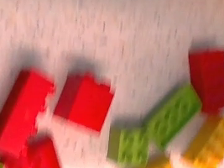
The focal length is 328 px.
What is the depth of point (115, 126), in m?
0.30
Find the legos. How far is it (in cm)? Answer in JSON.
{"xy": [84, 101], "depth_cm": 25.1}
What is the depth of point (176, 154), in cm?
33.8
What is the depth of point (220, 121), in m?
0.34
